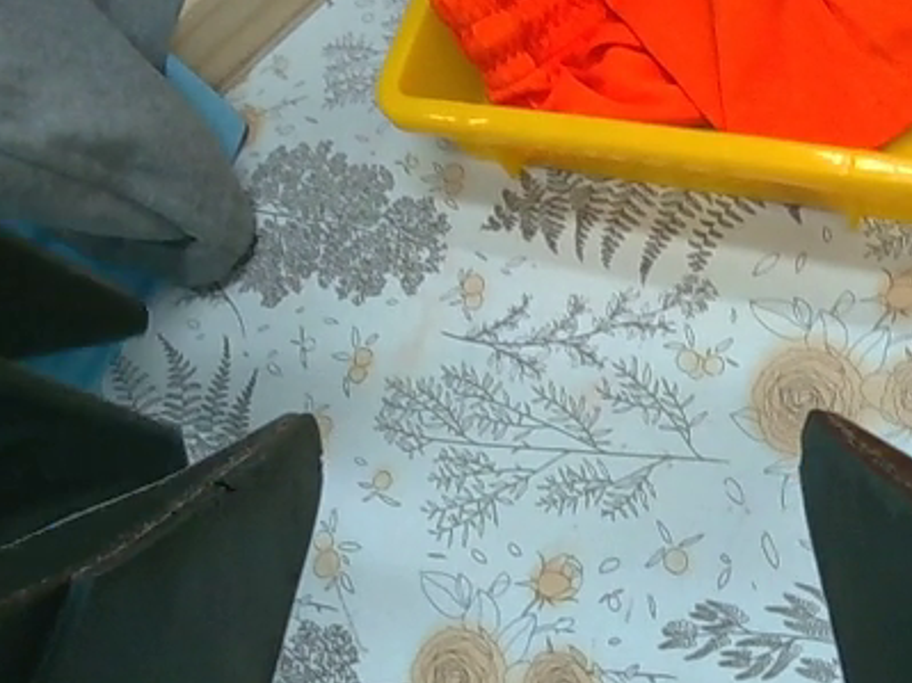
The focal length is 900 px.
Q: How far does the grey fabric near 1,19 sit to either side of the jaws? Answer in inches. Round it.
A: Left: 10 inches.
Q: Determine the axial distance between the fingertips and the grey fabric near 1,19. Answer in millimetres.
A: 276 millimetres.
